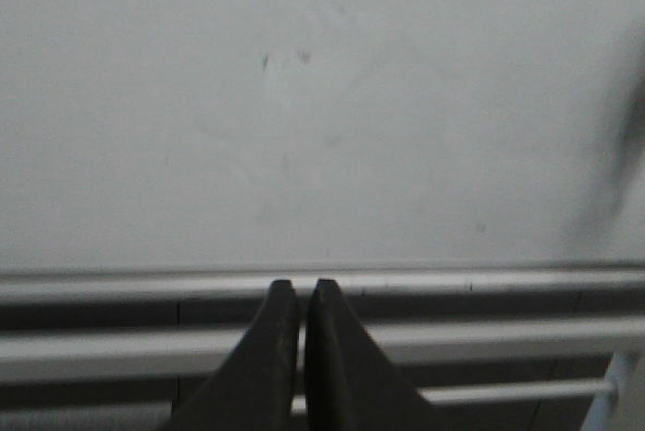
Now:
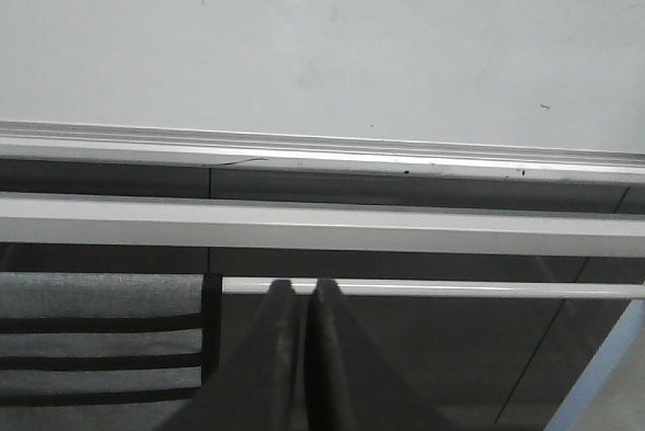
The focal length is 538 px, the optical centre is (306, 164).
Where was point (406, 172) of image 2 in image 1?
[363, 294]
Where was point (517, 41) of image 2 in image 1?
[448, 173]
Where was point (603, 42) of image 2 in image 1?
[524, 170]
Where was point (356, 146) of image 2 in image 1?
[315, 271]
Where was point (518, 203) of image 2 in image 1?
[472, 312]
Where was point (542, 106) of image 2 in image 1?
[479, 226]
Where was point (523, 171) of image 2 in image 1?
[471, 285]
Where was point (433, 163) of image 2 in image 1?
[387, 283]
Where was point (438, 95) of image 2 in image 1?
[385, 222]
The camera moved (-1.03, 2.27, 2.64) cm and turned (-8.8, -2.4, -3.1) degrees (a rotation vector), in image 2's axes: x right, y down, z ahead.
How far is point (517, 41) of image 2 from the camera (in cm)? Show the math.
In image 1: (448, 173)
Lens distortion: small
With the camera's turn undone = (448, 173) rotated by (8.8, 2.4, 3.1) degrees = (475, 98)
Parallax in y = 98 - 41 = 57 px
Pixels from centre = 98 - 164 = -66 px
Depth = (focal length * move down - pixels from centre * move ahead) / parallax = (538 * 2.27 - (-66) * 2.64) / 57 = (1221.26 - (-174.24)) / 57 = 1395.5 / 57 = 24.5 cm
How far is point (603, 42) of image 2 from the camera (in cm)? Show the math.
In image 1: (524, 170)
Lens distortion: small
With the camera's turn undone = (524, 170) rotated by (8.8, 2.4, 3.1) degrees = (554, 99)
Parallax in y = 99 - 42 = 57 px
Pixels from centre = 99 - 164 = -65 px
Depth = (focal length * move down - pixels from centre * move ahead) / parallax = (538 * 2.27 - (-65) * 2.64) / 57 = (1221.26 - (-171.6)) / 57 = 1392.86 / 57 = 24.4 cm
